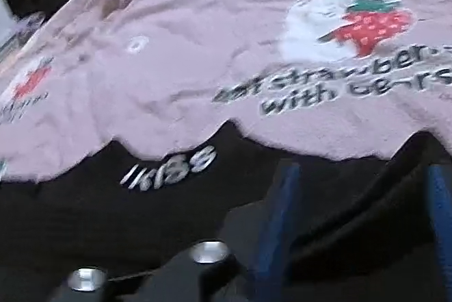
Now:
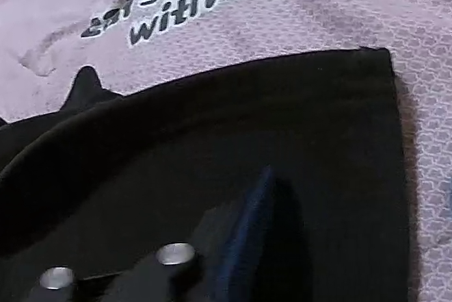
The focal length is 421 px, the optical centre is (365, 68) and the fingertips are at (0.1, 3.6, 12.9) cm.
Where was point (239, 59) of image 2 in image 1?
[356, 134]
